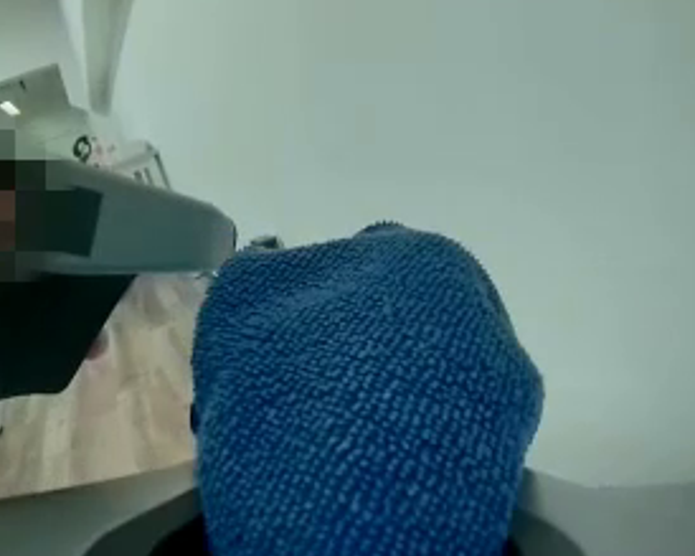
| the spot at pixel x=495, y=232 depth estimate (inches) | 16 |
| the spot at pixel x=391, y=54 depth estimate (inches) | 16 |
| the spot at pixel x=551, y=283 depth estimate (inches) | 15 |
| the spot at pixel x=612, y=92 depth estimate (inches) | 10 |
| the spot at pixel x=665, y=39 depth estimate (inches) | 8 |
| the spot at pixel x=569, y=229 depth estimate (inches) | 13 |
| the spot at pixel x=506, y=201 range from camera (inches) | 15 |
